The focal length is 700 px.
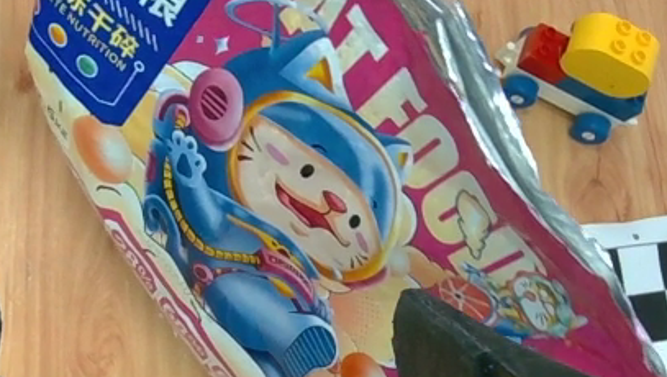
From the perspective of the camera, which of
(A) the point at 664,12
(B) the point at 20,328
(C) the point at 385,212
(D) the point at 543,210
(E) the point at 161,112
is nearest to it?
(D) the point at 543,210

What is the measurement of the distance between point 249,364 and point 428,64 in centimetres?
18.9

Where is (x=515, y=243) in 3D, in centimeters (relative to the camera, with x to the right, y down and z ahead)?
(5.5, 1.7, 22.7)

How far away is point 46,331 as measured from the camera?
423 millimetres

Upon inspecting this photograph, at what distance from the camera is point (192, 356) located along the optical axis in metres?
0.449

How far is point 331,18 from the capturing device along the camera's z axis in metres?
0.238

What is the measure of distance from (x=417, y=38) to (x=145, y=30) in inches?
5.00

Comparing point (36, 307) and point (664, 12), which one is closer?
point (36, 307)

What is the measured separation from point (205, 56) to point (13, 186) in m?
0.231

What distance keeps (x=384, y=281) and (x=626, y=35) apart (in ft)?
1.109

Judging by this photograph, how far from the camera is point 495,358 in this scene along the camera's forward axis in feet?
0.338

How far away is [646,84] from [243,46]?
14.29 inches

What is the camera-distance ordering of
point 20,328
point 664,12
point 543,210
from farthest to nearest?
point 664,12 > point 20,328 > point 543,210

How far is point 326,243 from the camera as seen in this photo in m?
0.286

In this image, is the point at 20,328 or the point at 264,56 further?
the point at 20,328

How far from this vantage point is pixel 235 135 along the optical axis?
11.25 inches

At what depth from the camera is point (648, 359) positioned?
0.198 metres

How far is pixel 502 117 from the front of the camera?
7.94 inches

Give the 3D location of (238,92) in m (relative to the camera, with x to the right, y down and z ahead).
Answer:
(-0.039, -0.038, 0.279)

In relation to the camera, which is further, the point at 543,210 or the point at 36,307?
the point at 36,307

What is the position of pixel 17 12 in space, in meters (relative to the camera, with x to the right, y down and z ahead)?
(-0.223, -0.125, 0.473)

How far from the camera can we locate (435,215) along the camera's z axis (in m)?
0.245

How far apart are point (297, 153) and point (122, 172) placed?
119 mm
